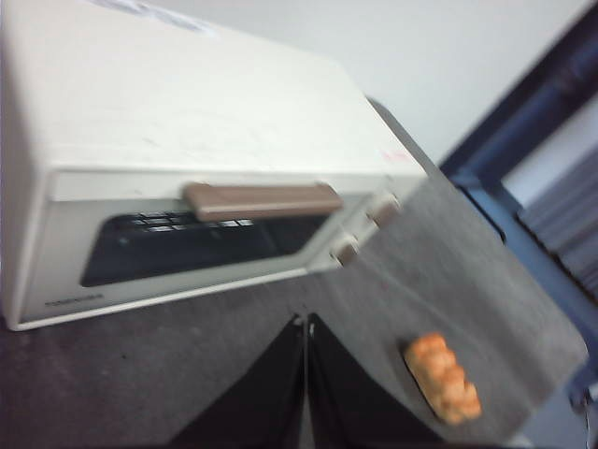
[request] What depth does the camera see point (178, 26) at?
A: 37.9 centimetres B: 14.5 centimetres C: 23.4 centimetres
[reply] A
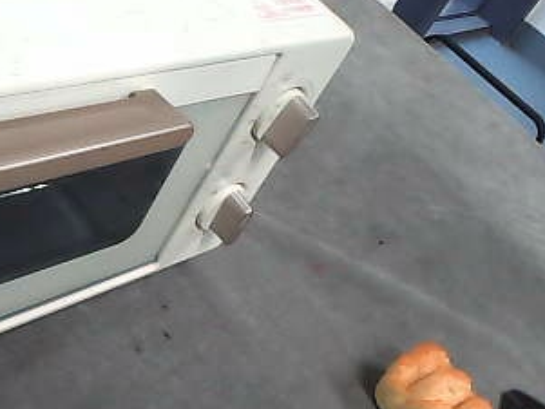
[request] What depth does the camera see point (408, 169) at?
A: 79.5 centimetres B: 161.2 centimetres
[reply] A
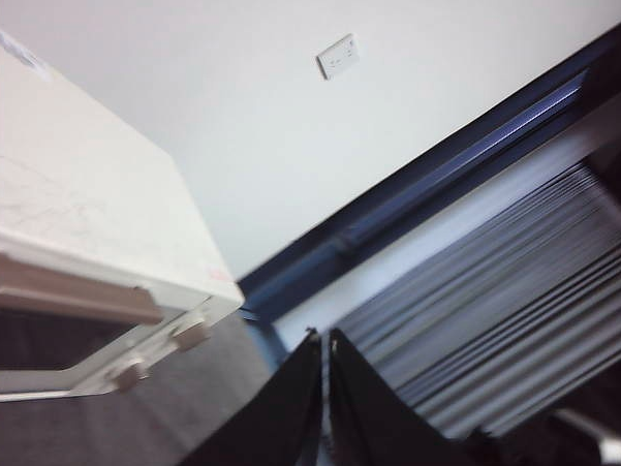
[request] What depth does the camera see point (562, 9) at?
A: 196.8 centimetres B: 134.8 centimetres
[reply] B
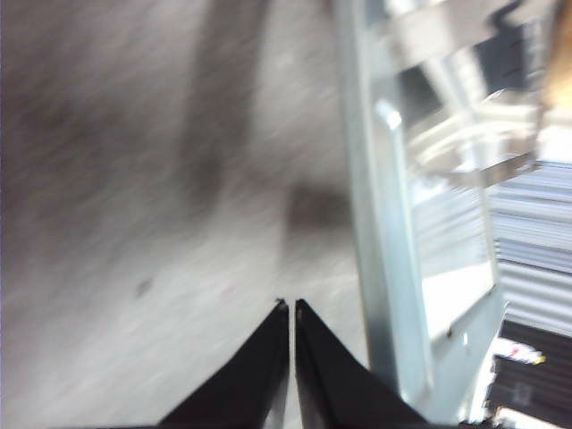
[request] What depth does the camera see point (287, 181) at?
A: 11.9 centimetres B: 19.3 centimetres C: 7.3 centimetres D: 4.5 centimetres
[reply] B
